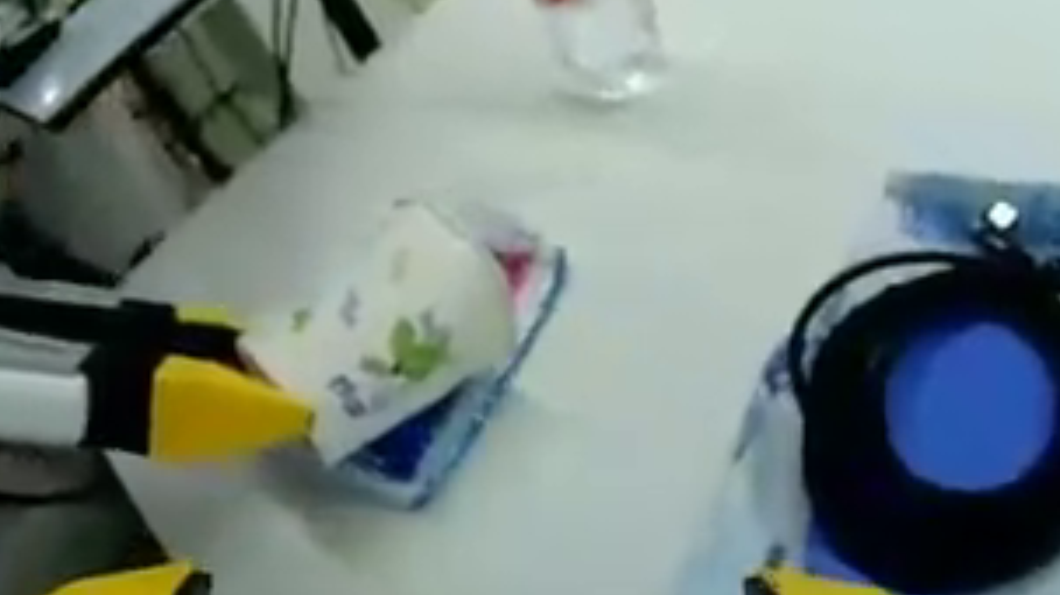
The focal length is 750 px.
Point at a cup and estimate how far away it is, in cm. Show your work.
Position in the image: (418, 316)
Edges: (343, 269), (439, 398)
Size in the image = √((439 - 343)² + (398 - 269)²) = 161 px
Actual size ≈ 5.2 cm
Distance = focal length · actual size / size in the image = 750 · 5.2 / 161 = 24.2 cm
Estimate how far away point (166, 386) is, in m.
0.191
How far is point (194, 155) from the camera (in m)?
1.625
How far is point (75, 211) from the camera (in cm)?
137.1
